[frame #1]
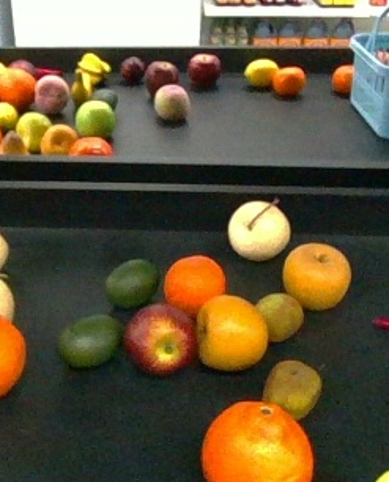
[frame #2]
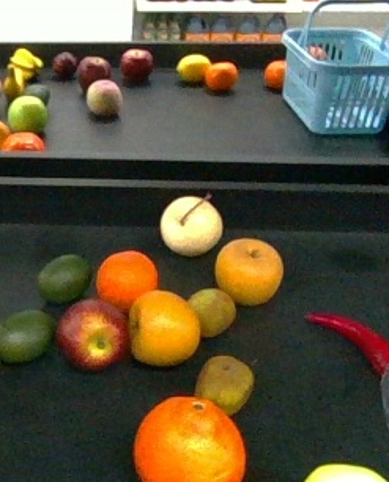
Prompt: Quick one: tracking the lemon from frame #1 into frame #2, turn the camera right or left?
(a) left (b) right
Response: (a) left

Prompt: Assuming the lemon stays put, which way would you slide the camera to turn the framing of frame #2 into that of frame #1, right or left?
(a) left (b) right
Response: (a) left

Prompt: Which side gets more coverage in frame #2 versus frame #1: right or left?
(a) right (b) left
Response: (a) right

